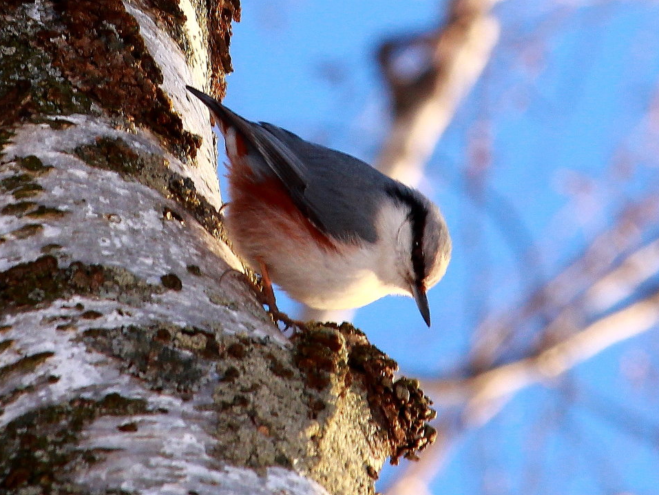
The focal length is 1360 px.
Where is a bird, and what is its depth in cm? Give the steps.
Pixel: (324, 219)
Edge pixels: (189, 89), (433, 285)
Size in the image = √((433 - 189)² + (285 - 89)²) = 313 px
Physical size ≈ 11.5 cm
Distance from the camera = focal length × physical size / size in the image = 1360 × 11.5 / 313 = 50.0 cm
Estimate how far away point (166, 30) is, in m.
0.433
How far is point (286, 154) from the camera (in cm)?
50.3
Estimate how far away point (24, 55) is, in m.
0.393
